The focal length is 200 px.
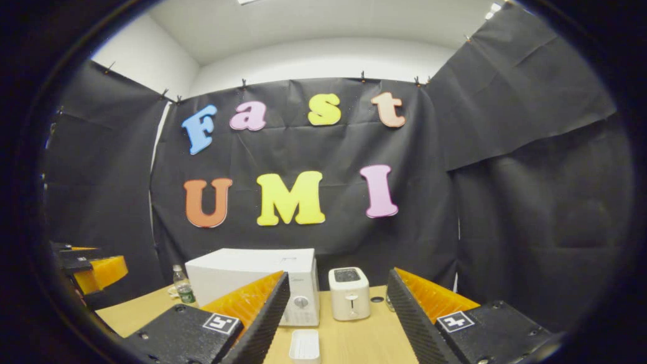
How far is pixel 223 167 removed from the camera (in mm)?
1051

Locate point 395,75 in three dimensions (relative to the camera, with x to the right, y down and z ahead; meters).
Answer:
(0.546, -0.949, 1.276)

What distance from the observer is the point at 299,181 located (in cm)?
106.6

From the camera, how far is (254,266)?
0.560 meters

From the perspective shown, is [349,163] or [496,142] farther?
[349,163]

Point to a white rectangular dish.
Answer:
(305, 347)

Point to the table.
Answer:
(359, 352)

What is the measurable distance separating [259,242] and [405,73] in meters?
1.761

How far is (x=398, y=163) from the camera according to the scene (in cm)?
104.6

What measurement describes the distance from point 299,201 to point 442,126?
39.42 inches

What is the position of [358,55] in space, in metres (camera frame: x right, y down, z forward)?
(0.291, -1.295, 1.440)

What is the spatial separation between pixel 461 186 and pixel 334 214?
0.720 metres

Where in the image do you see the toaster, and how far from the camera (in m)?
(349, 293), 0.537 m

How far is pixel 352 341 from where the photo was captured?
393 millimetres

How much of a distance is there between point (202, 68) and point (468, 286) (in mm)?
2750

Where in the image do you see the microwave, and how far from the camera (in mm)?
(251, 274), 515 mm

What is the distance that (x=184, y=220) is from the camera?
0.916 m

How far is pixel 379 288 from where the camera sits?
81.7 centimetres

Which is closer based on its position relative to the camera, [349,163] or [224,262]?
[224,262]

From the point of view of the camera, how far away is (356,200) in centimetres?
102.4

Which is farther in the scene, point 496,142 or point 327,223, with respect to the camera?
point 327,223
